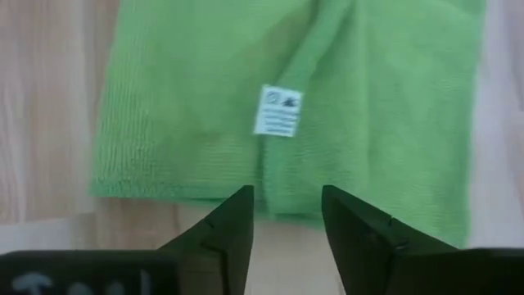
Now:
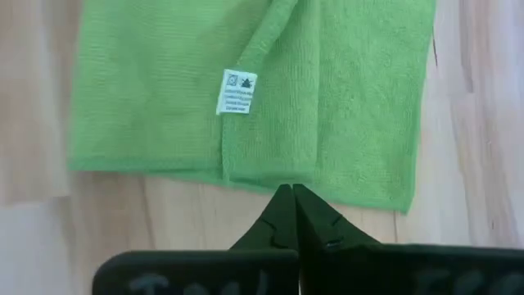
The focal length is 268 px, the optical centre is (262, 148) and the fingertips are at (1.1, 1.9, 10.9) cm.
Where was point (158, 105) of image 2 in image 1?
[191, 124]
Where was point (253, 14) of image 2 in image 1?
[296, 29]
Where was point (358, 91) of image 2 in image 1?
[404, 114]
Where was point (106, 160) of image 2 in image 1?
[133, 184]
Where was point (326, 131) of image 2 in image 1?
[373, 157]
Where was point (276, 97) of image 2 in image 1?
[322, 120]
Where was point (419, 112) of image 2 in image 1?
[469, 137]
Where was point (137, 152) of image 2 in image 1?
[167, 177]
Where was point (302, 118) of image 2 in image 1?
[353, 143]
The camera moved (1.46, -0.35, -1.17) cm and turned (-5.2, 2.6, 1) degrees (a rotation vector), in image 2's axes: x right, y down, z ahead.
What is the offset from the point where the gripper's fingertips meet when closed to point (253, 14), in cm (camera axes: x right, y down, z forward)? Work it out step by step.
Same point in image 1: (296, 29)
Lens distortion: small
With the camera's turn undone = (296, 29) rotated by (5.2, -2.6, -1) degrees = (283, -1)
Shift in x = 283 - 253 = 30 px
Pixels from centre = 283 - 262 = 21 px
Depth = (focal length * move right - pixels from centre * move ahead) / shift = (268 * 1.46 - 21 * (-1.17)) / 30 = (391.28 - (-24.57)) / 30 = 415.85 / 30 = 13.9 cm
Right of the camera = (x - centre x) * depth / focal length = (253 - 262) * 13.9 / 268 = -0.5 cm
Down from the camera = (y - centre y) * depth / focal length = (14 - 148) * 13.9 / 268 = -7.0 cm
From the fingertips = (right, down, depth) - fingertips = (-0.5, -7.0, 13.9) - (1.1, 1.9, 10.9) = (-1.6, -8.9, 3.0) cm
Would closing now pinch that exact spot? no
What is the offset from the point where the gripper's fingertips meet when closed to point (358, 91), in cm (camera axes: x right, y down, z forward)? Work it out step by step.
Same point in image 1: (404, 114)
Lens distortion: small
With the camera's turn undone = (404, 114) rotated by (5.2, -2.6, -1) degrees = (390, 88)
Shift in x = 390 - 358 = 32 px
Pixels from centre = 390 - 262 = 128 px
Depth = (focal length * move right - pixels from centre * move ahead) / shift = (268 * 1.46 - 128 * (-1.17)) / 32 = (391.28 - (-149.76)) / 32 = 541.04 / 32 = 16.9 cm
Right of the camera = (x - centre x) * depth / focal length = (358 - 262) * 16.9 / 268 = 6.1 cm
Down from the camera = (y - centre y) * depth / focal length = (91 - 148) * 16.9 / 268 = -3.6 cm
From the fingertips = (right, down, depth) - fingertips = (6.1, -3.6, 16.9) - (1.1, 1.9, 10.9) = (5.0, -5.5, 6.0) cm
Would closing now pinch that exact spot? no
